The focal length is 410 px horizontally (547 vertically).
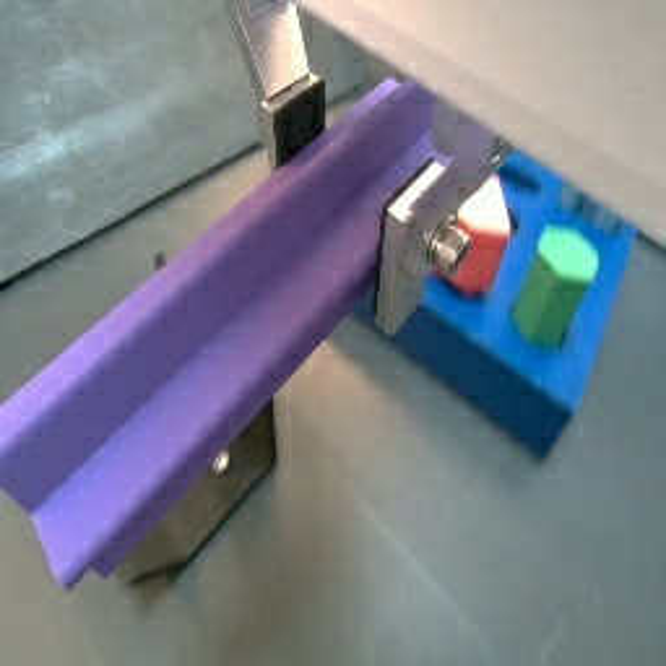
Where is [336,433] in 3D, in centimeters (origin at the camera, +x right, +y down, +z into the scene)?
(0.9, 5.7, 30.7)

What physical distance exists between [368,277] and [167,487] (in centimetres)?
7.6

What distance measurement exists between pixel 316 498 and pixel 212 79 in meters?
0.396

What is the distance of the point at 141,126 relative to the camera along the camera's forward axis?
43.6 cm

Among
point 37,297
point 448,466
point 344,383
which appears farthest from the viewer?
point 37,297

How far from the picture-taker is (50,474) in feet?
0.332

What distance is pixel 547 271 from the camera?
26.6 cm

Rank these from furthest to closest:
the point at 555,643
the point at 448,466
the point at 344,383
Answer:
the point at 344,383 > the point at 448,466 > the point at 555,643

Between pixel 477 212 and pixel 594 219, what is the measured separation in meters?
0.166

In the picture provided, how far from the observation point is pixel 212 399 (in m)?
0.111

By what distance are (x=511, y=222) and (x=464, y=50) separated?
35.3 cm

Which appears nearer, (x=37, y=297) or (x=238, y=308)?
(x=238, y=308)

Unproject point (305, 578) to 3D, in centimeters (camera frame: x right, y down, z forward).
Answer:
(-1.2, 11.5, 25.3)

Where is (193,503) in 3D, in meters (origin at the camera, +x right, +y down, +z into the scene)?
(-0.087, 0.084, 0.266)

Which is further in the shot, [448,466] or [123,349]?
[448,466]

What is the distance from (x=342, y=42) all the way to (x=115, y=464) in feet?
2.002

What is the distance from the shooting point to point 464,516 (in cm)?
27.7

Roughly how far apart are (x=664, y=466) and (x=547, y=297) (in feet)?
0.477

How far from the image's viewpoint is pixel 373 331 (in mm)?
361

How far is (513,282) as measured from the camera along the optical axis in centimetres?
32.8

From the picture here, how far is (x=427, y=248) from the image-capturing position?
0.122 meters

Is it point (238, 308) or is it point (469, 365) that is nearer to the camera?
point (238, 308)

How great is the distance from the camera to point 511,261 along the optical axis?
0.341 m
